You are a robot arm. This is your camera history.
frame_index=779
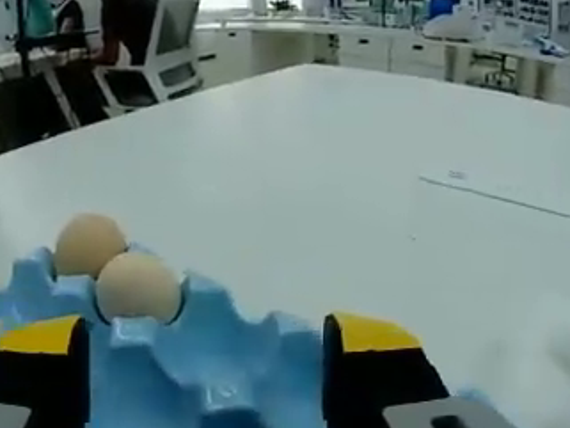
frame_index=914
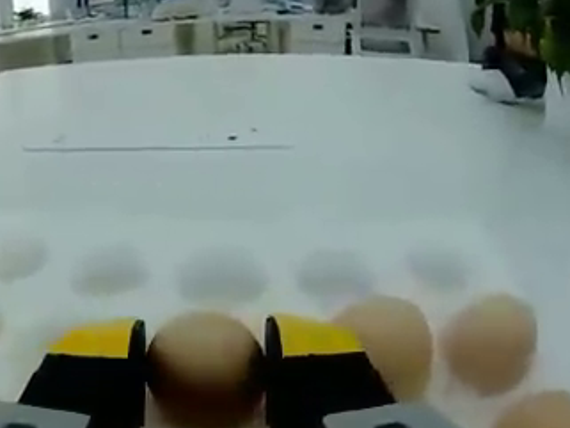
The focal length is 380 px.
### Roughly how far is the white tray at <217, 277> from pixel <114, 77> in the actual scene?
64.6 cm

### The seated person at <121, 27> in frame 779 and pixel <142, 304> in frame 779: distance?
183.1 cm

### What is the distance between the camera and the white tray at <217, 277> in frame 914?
16.8 cm

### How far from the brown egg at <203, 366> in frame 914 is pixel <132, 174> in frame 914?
25.3 cm

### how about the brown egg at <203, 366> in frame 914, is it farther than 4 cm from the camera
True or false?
True

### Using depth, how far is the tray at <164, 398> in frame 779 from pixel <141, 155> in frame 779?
33.8 cm

